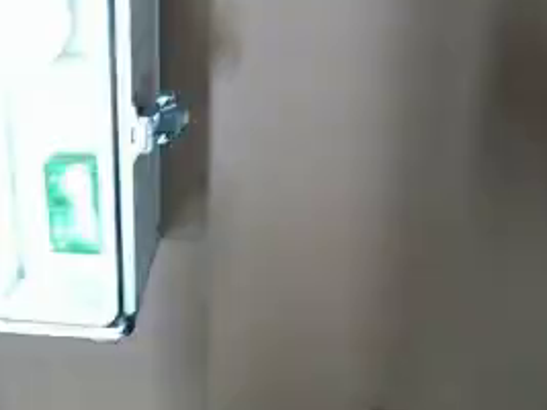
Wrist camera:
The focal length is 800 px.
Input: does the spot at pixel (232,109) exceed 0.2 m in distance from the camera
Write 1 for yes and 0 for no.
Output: 1
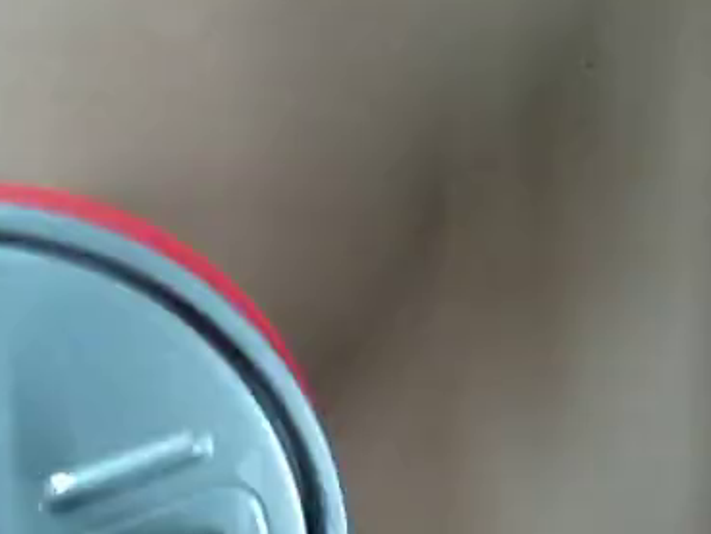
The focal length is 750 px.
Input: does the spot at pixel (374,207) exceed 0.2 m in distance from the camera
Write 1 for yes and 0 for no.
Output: 1
